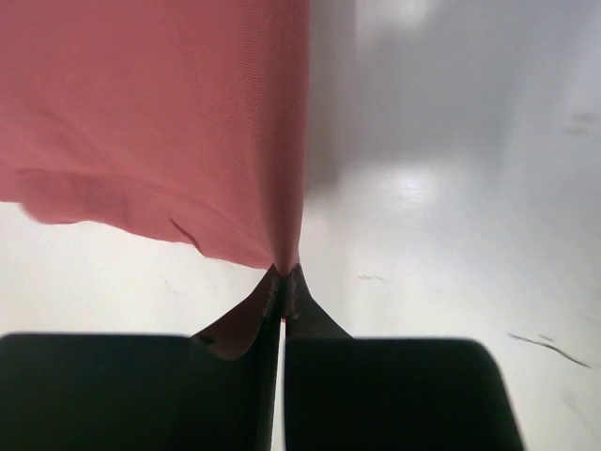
1. At what distance from the camera does point x=299, y=169 appear?
approx. 18.3 centimetres
2. how far past point x=249, y=395 is point x=118, y=307, depth-wise
approx. 27.4 centimetres
3. If you stretched a string from point x=299, y=169 straight to point x=249, y=395, how long would it be?
approx. 14.1 centimetres
4. Taking depth into account, what's the distance between point x=67, y=94 and point x=500, y=174?
approx. 22.2 centimetres
5. checking depth order, point x=67, y=94 or point x=500, y=174 nearer the camera?
point x=500, y=174
6. From the camera, how far is point x=194, y=71?
approx. 16.8 centimetres
7. does the camera sit more than 30 centimetres from point x=504, y=275
no
8. Tell me the distance between point x=194, y=71 and point x=504, y=275.
approx. 17.8 centimetres
